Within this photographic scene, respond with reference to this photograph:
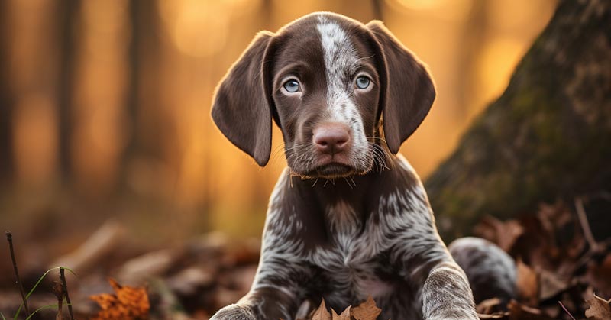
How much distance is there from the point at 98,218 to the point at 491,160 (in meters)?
15.3

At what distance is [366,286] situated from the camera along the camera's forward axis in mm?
3496

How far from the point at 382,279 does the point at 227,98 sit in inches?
50.9

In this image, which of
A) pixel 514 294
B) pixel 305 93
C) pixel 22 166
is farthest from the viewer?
pixel 22 166

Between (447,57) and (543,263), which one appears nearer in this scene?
(543,263)

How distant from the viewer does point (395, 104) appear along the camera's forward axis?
11.3 feet

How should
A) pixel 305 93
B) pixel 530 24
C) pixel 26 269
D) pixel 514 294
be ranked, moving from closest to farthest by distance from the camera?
pixel 305 93
pixel 514 294
pixel 26 269
pixel 530 24

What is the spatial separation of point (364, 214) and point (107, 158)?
1801 centimetres

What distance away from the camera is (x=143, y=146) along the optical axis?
69.9 ft

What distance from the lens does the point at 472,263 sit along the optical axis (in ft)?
13.5

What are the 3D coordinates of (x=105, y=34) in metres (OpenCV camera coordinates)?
(-6.22, -3.89, 20.66)

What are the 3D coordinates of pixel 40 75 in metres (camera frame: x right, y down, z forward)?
(-7.90, -2.52, 19.81)

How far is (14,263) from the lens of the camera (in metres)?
2.79

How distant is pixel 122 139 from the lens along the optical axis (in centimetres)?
2077

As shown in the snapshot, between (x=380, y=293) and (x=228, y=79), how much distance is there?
56.1 inches

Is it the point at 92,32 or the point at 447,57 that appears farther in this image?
the point at 447,57

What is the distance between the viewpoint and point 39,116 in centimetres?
1952

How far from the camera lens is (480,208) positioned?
16.8ft

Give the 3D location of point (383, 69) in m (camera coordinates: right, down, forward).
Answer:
(0.41, -0.47, 3.47)

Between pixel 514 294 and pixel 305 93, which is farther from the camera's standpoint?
pixel 514 294

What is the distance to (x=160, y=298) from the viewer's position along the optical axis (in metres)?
4.90

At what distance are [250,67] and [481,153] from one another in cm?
244

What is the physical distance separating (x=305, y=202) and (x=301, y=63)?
748mm
